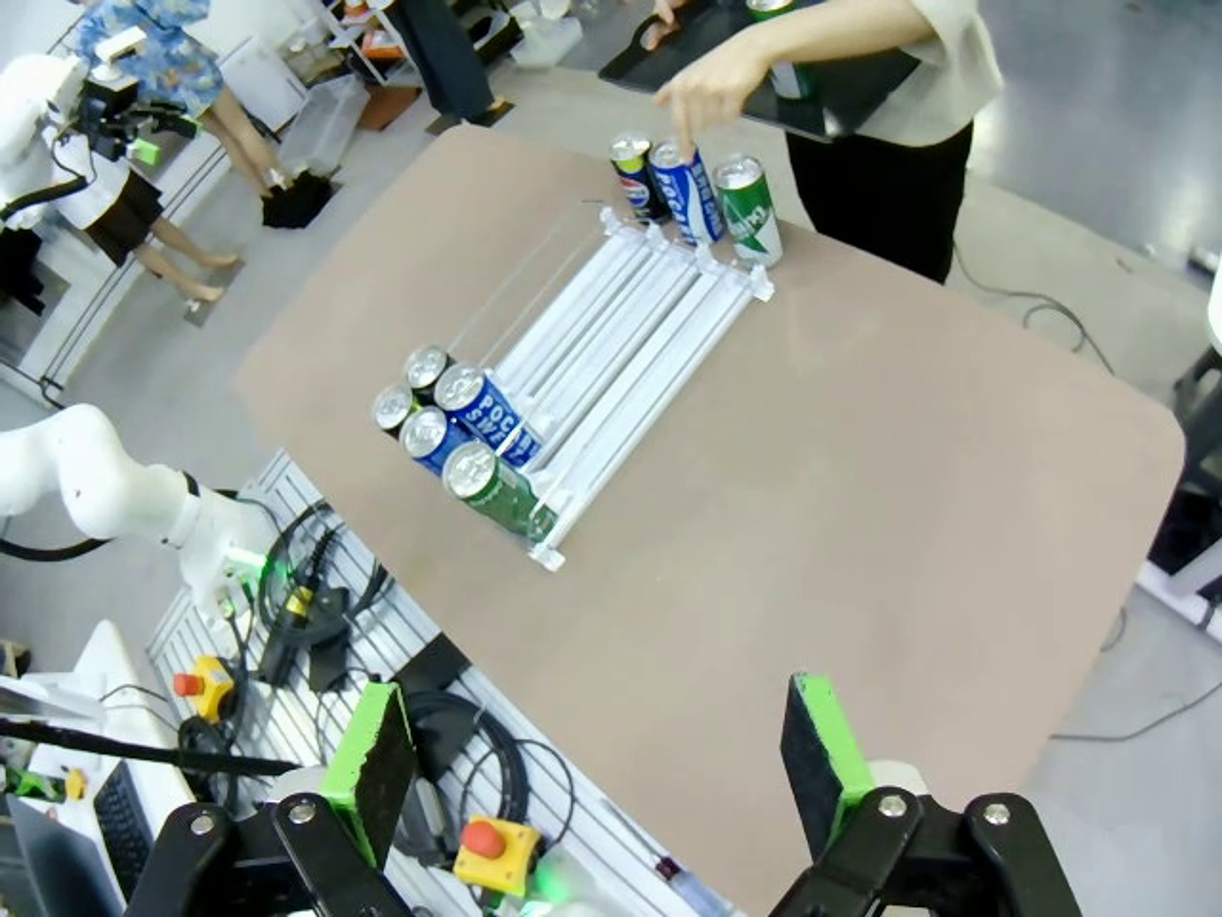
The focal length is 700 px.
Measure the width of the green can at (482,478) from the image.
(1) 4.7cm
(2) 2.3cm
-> (1) 4.7cm
